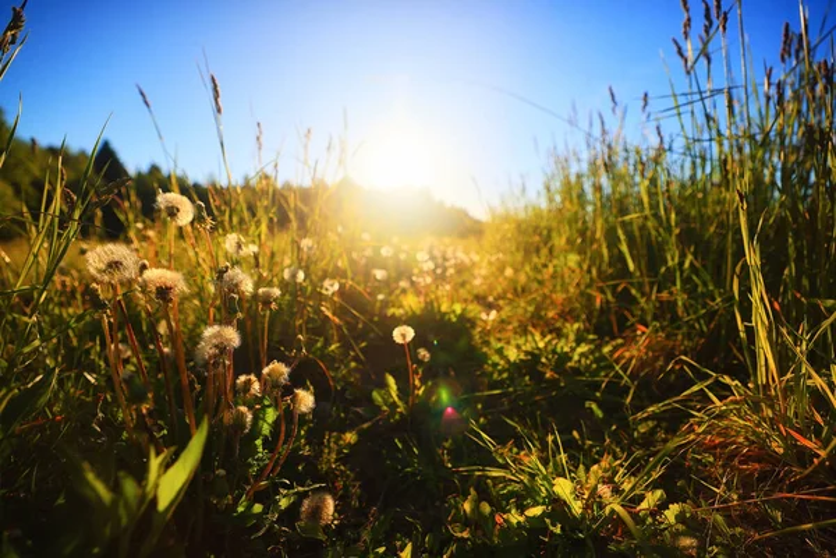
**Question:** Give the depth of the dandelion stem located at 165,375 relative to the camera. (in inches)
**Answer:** 16.2 inches.

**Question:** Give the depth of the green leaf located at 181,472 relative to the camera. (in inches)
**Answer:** 12.2 inches.

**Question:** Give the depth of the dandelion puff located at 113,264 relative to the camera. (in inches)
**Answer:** 15.8 inches.

